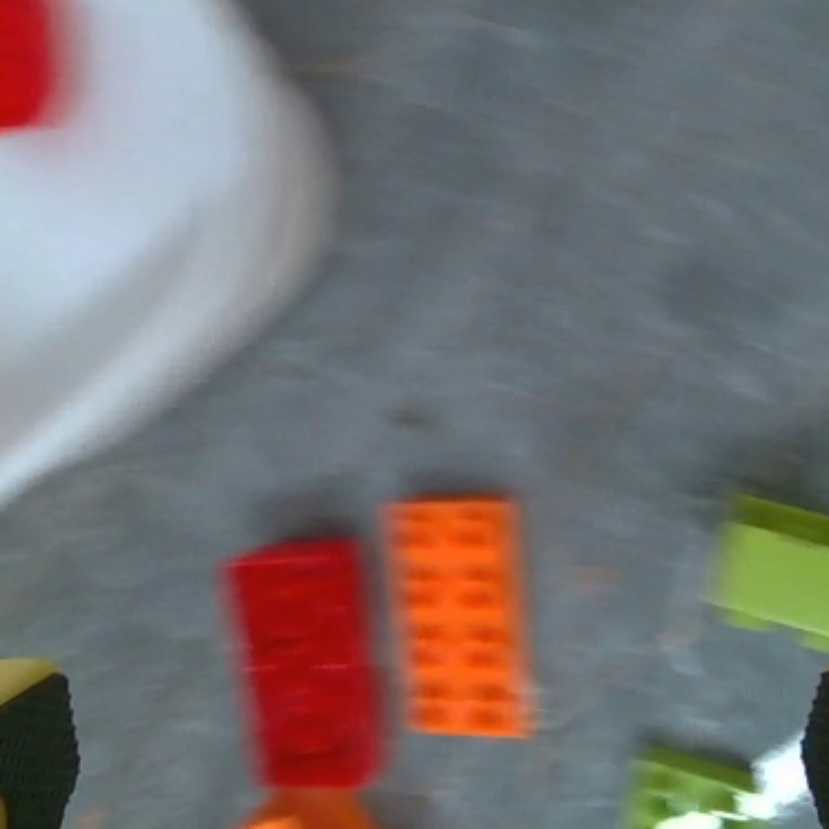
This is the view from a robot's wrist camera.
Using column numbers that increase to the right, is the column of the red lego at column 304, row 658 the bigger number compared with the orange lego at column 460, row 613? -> no
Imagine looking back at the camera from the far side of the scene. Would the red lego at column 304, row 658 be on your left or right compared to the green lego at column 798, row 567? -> right
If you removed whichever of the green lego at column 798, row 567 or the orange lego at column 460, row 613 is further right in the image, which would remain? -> the orange lego
